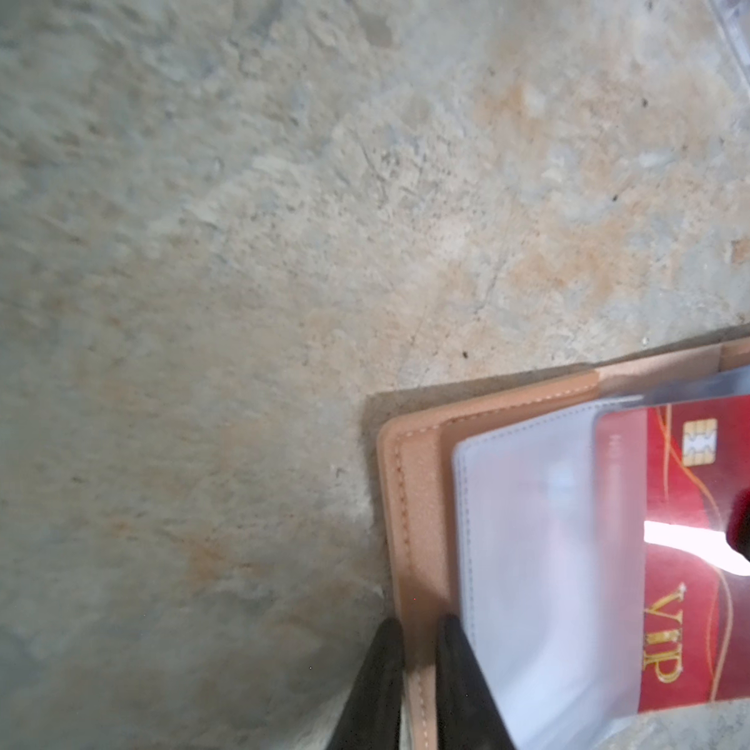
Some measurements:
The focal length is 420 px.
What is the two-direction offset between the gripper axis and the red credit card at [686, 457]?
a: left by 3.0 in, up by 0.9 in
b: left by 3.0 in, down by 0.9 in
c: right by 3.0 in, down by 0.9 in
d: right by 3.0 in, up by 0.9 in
d
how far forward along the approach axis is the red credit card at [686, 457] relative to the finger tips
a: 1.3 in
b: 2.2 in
a
